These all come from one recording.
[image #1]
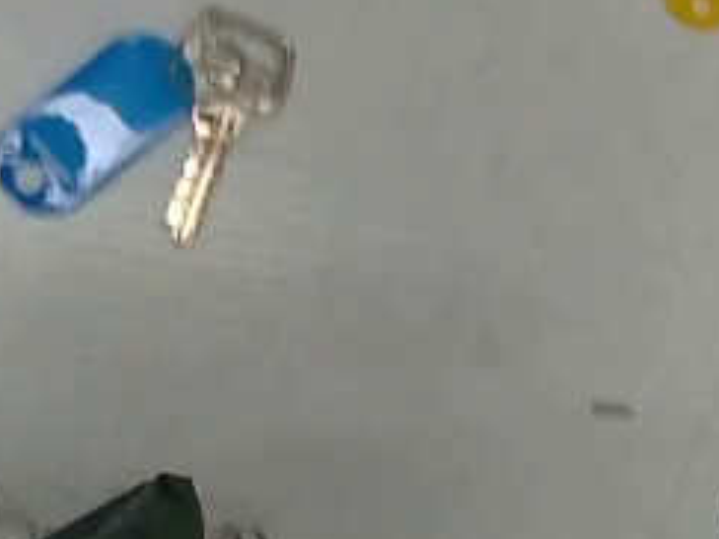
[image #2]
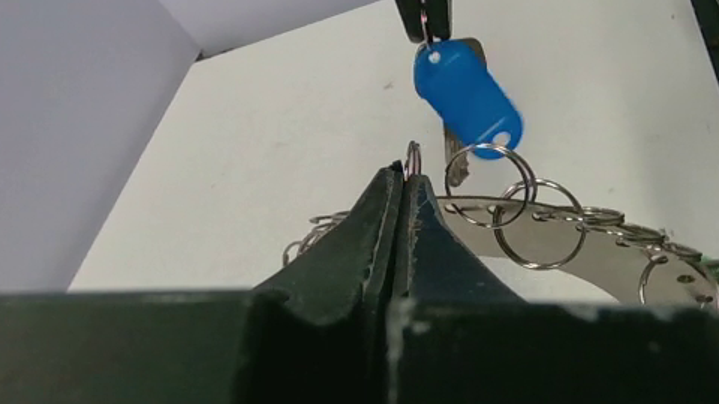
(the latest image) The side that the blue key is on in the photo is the right.
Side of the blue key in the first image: left.
